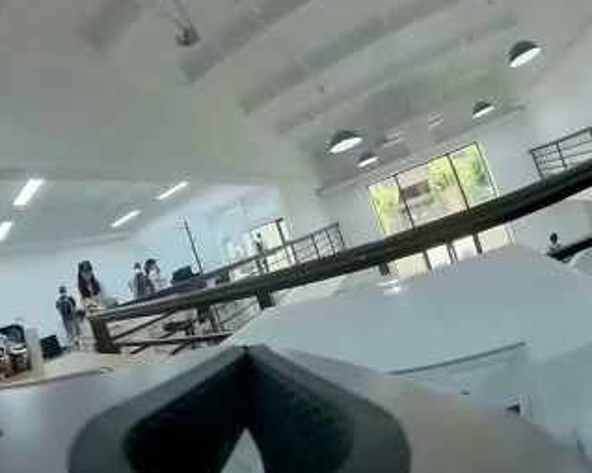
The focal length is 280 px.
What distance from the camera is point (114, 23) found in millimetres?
1994

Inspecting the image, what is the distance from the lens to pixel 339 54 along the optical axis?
152.27 inches

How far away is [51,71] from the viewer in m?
1.972

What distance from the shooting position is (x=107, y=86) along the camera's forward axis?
2.560m

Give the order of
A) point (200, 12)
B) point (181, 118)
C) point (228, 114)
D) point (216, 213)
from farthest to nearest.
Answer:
point (216, 213) > point (228, 114) > point (181, 118) > point (200, 12)

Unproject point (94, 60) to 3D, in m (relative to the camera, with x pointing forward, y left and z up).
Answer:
(2.230, 2.157, 1.923)

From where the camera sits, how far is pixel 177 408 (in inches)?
2.65

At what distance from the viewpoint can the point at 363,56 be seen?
13.369 ft

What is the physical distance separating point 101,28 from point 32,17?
720 millimetres

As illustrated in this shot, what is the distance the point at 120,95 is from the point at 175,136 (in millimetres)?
928

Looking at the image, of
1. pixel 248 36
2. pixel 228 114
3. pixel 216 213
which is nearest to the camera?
pixel 248 36

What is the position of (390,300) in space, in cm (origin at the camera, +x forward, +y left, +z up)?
(37.0, -12.5, -8.5)

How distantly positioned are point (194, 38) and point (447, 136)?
5.222 metres

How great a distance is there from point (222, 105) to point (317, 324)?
185.49 inches

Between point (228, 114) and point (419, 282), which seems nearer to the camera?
point (419, 282)

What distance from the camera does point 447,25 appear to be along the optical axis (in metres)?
3.698

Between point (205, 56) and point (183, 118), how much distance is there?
3.035 ft

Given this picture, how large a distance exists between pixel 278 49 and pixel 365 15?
1.351 meters

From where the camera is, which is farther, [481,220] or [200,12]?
[200,12]

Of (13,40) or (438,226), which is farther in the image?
(13,40)

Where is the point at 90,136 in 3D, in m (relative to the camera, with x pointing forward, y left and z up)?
(2.429, 2.209, 1.069)

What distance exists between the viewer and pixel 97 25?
1929mm

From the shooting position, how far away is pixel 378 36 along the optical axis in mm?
3635
